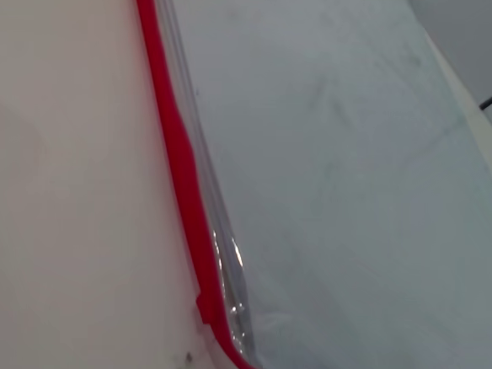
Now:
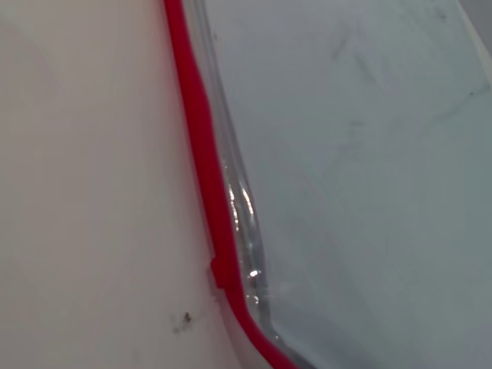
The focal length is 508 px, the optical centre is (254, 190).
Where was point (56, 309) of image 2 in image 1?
[68, 354]
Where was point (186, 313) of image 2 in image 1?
[187, 354]
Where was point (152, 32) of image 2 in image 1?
[144, 95]
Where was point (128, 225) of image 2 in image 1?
[131, 272]
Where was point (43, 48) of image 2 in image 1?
[47, 117]
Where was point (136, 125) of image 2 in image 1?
[134, 180]
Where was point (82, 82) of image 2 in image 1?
[83, 144]
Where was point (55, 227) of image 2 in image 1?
[64, 279]
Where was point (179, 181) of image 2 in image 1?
[176, 228]
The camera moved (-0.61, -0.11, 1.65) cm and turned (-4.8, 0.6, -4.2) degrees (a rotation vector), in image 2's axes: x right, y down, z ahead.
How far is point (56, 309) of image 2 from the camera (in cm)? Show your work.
In image 1: (68, 354)
Lens distortion: small
Without the rotation = (68, 354) rotated by (4.8, -0.6, 4.2) degrees = (56, 295)
Parallax in y = 295 − 309 = -14 px
Pixels from centre = 295 − 190 = 105 px
Depth = (focal length × move down − pixels from centre × move ahead) / parallax = (508 × (-0.11) − 105 × 1.65) / (-14) = (-55.88 − 173.25) / (-14) = -229.13 / (-14) = 16.4 cm
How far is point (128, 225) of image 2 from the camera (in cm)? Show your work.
In image 1: (131, 272)
Lens distortion: small
Without the rotation = (131, 272) rotated by (4.8, -0.6, 4.2) degrees = (122, 220)
Parallax in x = 122 − 128 = -6 px, too small to triangulate
Estimated depth ≈ 17.9 cm
